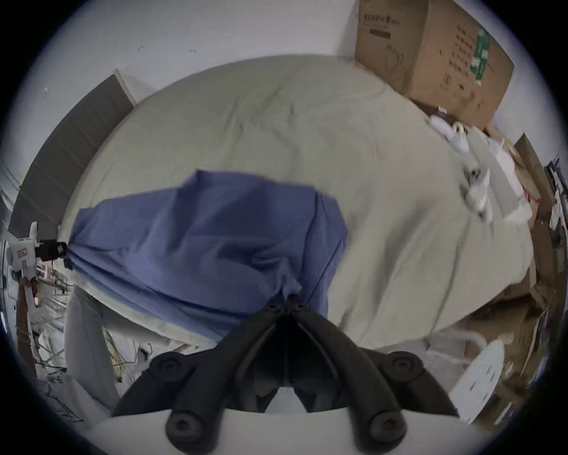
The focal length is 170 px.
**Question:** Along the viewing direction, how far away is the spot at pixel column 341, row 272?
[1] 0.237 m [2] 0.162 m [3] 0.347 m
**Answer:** [2]

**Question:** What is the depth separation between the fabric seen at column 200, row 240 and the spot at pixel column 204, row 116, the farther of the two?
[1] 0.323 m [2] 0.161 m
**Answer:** [2]

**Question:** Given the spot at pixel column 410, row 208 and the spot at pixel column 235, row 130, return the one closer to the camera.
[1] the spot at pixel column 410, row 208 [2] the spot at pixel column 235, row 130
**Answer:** [1]

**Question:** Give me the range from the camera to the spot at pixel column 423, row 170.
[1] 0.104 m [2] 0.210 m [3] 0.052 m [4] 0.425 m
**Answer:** [2]

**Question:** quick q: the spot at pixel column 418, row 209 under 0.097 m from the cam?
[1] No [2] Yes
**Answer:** [1]

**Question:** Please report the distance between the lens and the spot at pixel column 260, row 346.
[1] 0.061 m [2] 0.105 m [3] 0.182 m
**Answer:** [1]

